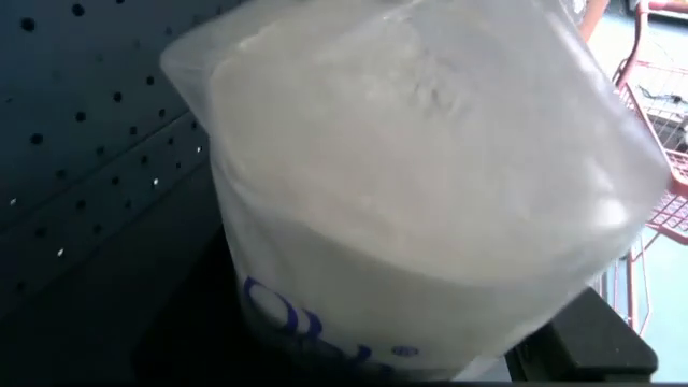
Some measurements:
[INFO] 3D dist the spot at (84, 166) to the spot at (20, 191): 3.4 centimeters
[INFO] range the spot at (181, 191) to the spot at (69, 87): 10.7 centimeters
[INFO] camera-to-spot at (48, 109) distance: 18.9 centimeters
[INFO] line length the spot at (74, 362) to the spot at (48, 109): 14.0 centimeters
